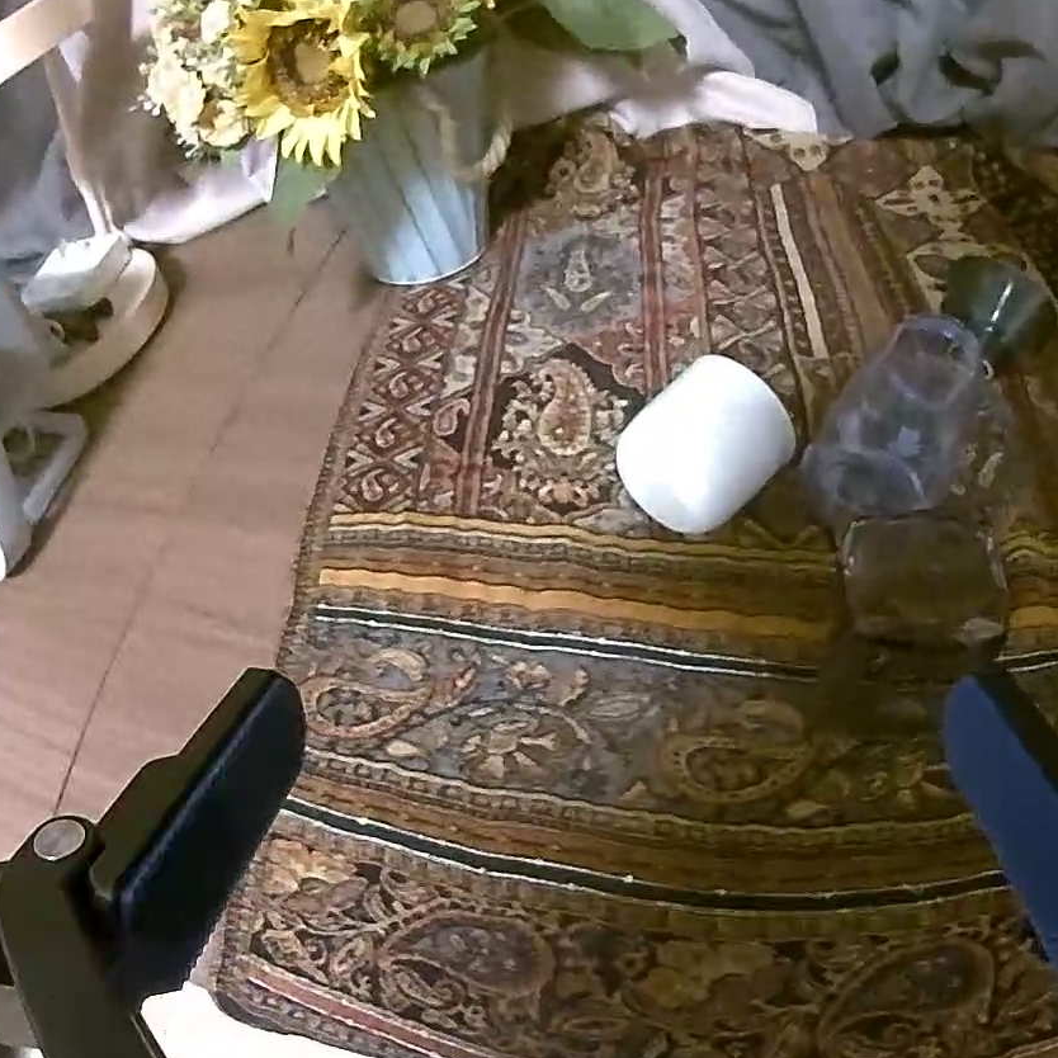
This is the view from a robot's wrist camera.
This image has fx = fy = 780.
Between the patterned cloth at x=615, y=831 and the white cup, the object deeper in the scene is the white cup.
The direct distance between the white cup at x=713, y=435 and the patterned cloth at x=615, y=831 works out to 17.7 cm.
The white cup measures 8.2 cm across.
